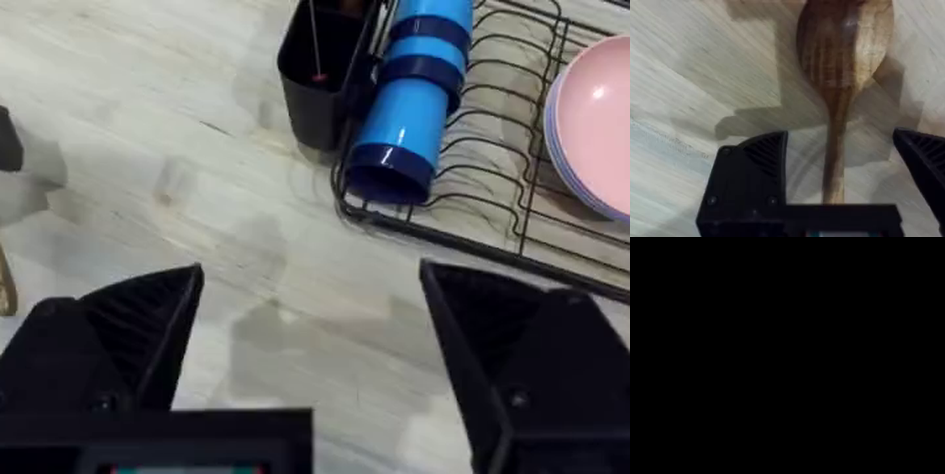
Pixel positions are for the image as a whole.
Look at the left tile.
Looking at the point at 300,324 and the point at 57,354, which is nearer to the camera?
the point at 57,354

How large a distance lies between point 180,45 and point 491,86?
31.9 centimetres

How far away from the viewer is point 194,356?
0.43 metres

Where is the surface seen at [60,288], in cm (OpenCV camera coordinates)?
(-22.8, 4.7, 42.7)

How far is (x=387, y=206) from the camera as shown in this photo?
46.5 cm

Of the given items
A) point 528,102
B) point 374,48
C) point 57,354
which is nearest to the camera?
point 57,354

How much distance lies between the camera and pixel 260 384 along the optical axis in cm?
42.7

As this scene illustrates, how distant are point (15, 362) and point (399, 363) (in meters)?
0.35

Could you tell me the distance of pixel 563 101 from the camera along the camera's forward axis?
1.486 feet

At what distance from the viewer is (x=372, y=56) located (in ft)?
1.48

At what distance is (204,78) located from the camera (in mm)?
472

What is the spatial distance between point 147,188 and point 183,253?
0.07 metres

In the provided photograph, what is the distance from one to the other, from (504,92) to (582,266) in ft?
0.62

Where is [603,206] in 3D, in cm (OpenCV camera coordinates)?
(25.2, -2.7, 42.6)

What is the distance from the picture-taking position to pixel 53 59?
0.46m

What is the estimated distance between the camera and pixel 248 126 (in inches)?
18.41

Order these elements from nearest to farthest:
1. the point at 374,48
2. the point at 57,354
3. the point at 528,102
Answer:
the point at 57,354
the point at 374,48
the point at 528,102

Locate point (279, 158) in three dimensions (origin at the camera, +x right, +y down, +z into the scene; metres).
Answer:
(-0.034, -0.076, 0.465)

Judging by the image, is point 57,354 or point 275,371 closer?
point 57,354

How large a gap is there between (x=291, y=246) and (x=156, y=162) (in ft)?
0.50

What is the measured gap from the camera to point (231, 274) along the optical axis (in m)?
0.44

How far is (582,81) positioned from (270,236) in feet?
1.09

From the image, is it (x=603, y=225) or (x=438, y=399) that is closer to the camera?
(x=438, y=399)
